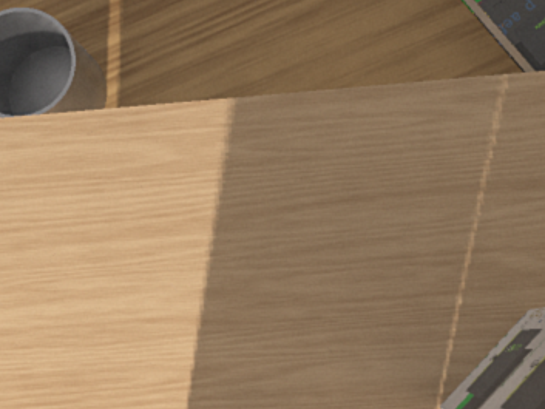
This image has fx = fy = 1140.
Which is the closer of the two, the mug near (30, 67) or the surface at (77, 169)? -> the surface at (77, 169)
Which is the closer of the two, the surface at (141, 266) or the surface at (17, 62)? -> the surface at (141, 266)
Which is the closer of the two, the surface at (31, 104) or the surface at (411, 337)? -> the surface at (411, 337)
